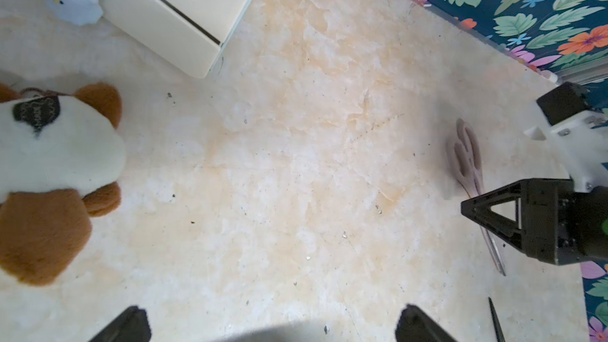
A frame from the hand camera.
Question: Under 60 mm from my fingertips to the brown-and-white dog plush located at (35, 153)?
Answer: No.

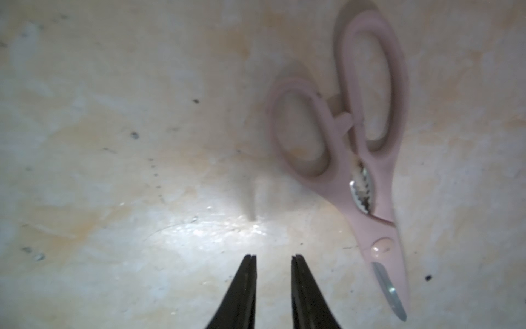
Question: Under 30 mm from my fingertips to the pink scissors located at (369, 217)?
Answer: No.

